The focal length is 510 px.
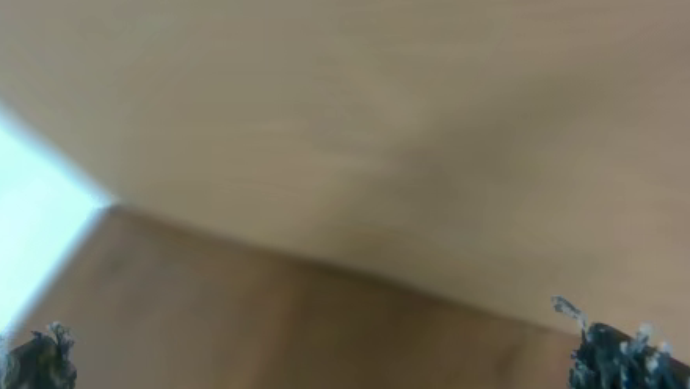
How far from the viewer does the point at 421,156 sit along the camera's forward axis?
234 millimetres

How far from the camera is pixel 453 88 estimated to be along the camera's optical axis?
188 millimetres

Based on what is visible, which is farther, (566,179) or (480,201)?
(480,201)

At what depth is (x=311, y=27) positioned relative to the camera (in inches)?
7.60

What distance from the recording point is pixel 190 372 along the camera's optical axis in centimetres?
41.0

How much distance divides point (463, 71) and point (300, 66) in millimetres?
71

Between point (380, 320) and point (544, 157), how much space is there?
0.211 m

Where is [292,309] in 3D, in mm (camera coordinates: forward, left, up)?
(409, 43, -93)

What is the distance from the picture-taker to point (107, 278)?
1.722ft

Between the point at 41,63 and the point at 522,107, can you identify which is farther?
the point at 41,63

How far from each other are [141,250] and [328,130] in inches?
14.24

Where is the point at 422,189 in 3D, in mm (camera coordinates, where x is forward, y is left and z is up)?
(257, -38, 3)

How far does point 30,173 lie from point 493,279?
1.659 ft

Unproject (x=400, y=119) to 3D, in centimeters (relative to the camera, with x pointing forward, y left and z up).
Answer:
(21.8, -2.3, 3.1)

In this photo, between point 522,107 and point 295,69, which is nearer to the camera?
point 522,107

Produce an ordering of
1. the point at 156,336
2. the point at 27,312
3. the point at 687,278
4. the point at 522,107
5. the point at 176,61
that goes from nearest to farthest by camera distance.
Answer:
the point at 522,107
the point at 687,278
the point at 176,61
the point at 156,336
the point at 27,312

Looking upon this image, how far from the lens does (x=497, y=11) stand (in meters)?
0.154

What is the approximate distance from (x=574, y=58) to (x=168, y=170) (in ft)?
1.081

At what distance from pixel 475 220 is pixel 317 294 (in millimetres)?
186

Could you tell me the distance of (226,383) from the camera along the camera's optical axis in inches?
15.36

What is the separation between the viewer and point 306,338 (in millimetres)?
389

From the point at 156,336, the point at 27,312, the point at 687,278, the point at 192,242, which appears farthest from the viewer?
the point at 27,312

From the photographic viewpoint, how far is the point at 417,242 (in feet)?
1.022
